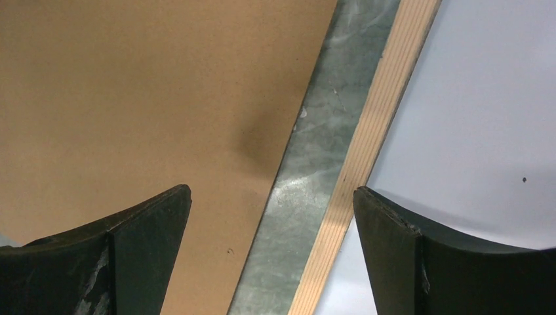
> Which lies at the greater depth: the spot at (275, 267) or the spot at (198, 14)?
spot at (275, 267)
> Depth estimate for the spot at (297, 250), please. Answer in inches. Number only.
7.7
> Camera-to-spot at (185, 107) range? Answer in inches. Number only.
7.6
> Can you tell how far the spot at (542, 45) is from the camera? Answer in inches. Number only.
5.1
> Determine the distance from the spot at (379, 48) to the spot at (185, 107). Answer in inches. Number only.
5.0
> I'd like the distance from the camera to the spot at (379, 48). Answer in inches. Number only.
5.9
